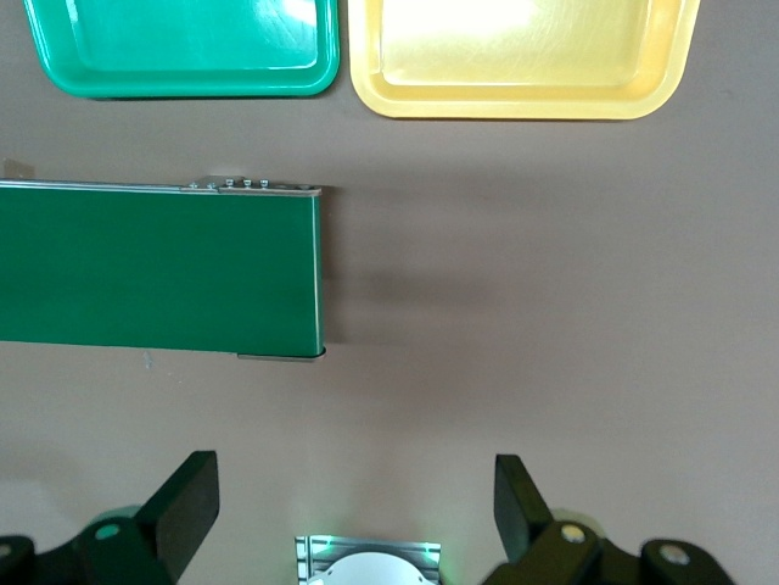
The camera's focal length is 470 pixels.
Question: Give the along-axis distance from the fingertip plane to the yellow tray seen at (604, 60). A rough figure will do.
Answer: 25 cm

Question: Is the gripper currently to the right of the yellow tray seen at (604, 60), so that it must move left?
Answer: no

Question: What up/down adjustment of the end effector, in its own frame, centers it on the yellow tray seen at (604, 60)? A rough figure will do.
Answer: 23 cm up

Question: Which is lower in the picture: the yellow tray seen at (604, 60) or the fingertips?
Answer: the fingertips

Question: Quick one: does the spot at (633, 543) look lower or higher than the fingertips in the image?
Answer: lower

